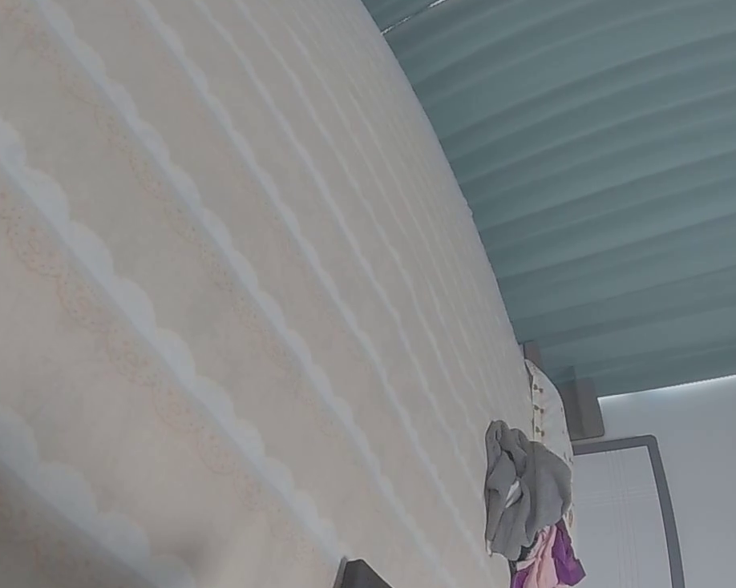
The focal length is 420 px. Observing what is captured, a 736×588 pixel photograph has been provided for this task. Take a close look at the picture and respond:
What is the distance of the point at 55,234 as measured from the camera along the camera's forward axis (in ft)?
0.432

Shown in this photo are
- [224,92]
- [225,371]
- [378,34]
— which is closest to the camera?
[225,371]

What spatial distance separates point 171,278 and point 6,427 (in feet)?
0.330

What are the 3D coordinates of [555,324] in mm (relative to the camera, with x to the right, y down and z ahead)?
(806, 99, 1815)

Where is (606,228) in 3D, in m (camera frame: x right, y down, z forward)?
(0.891, -0.272, 1.560)

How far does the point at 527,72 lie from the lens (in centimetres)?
138.4

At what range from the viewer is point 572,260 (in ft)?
5.434

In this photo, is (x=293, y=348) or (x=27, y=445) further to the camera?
(x=293, y=348)

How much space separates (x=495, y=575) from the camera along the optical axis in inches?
22.24

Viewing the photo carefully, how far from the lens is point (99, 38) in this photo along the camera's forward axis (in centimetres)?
18.4

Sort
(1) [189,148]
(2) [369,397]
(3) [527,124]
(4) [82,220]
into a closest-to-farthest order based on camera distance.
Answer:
(4) [82,220] → (1) [189,148] → (2) [369,397] → (3) [527,124]

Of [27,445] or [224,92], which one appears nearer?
[27,445]

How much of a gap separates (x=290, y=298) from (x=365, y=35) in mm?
872

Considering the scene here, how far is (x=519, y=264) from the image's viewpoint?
5.676ft

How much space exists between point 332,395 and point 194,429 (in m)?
0.120

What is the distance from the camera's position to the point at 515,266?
1739 mm

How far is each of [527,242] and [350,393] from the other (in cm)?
154.4

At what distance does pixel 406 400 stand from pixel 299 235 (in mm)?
183

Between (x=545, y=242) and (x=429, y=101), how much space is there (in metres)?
0.662

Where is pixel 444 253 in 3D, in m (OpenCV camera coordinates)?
(0.127, -0.068, 0.726)

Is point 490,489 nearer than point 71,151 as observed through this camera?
No

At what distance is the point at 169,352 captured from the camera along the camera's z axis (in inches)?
6.44

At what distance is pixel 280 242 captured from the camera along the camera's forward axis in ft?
0.888
